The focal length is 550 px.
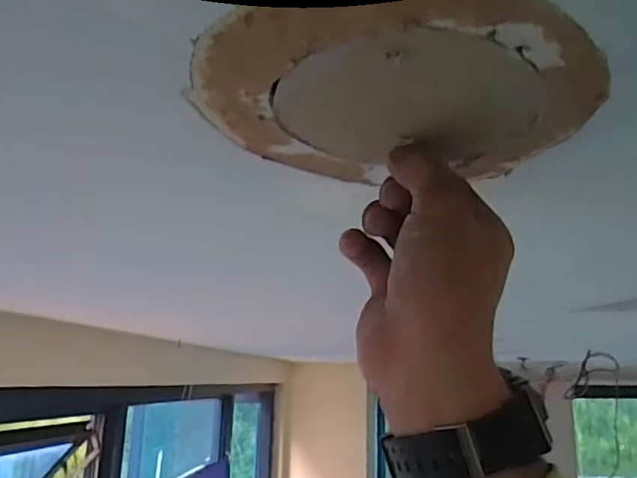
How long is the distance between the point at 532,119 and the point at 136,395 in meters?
1.74

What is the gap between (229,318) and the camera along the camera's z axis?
5.889 ft

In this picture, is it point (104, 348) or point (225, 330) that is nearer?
point (104, 348)

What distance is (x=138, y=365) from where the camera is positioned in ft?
5.59

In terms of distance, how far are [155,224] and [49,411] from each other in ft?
1.89

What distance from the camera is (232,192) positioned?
1.69 m

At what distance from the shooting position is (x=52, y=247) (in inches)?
57.94

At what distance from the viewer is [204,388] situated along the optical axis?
1884 millimetres

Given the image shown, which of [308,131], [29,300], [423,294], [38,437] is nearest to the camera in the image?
[423,294]

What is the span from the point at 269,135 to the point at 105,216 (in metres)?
1.39

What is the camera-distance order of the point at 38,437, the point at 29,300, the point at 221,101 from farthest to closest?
1. the point at 38,437
2. the point at 29,300
3. the point at 221,101

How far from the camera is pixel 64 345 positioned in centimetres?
154.7

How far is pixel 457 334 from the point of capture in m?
0.22

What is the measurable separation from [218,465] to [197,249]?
58.06 inches

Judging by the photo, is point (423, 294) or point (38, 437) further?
point (38, 437)

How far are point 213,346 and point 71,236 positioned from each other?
55.7 cm

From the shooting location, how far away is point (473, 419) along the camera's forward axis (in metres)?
0.21

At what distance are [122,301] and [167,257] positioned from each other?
17.6cm

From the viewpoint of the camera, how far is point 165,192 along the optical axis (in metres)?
1.62

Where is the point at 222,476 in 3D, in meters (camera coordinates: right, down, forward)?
(-0.459, 1.143, 2.705)

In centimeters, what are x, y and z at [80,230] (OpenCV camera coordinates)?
(-63.1, -2.3, 151.7)

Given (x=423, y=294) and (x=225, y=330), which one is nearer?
(x=423, y=294)

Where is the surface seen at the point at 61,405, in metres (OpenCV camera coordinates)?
(-0.708, 0.460, 1.582)
